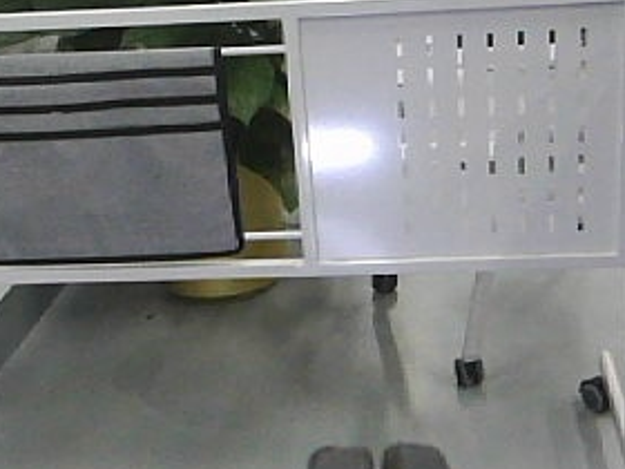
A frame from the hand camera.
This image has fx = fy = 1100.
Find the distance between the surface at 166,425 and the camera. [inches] 76.9 in.
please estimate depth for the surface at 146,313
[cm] 240.5 cm.
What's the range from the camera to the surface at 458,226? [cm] 149.4 cm.
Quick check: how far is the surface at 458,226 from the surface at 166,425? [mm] 734 mm.
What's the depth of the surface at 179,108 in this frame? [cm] 145.9 cm.
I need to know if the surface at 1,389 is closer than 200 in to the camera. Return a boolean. True
